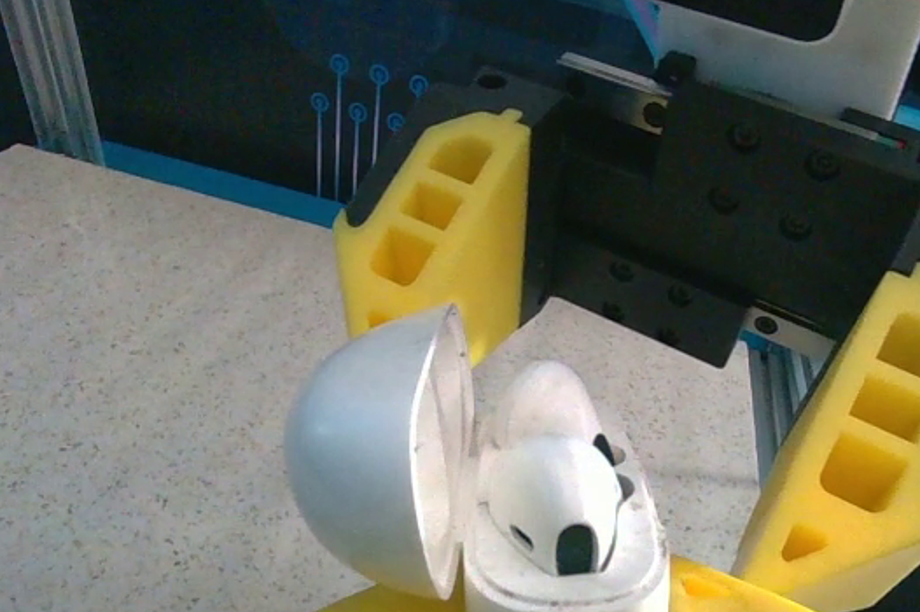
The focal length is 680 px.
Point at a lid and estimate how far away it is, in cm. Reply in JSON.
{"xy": [383, 417], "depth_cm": 6.2}
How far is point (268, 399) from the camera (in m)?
0.454
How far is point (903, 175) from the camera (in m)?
0.125
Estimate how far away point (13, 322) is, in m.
0.460
